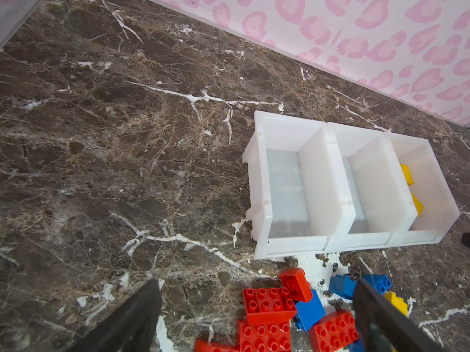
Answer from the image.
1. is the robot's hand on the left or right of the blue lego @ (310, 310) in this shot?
left
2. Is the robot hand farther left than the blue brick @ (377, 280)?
yes
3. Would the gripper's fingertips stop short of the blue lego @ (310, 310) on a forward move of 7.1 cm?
yes
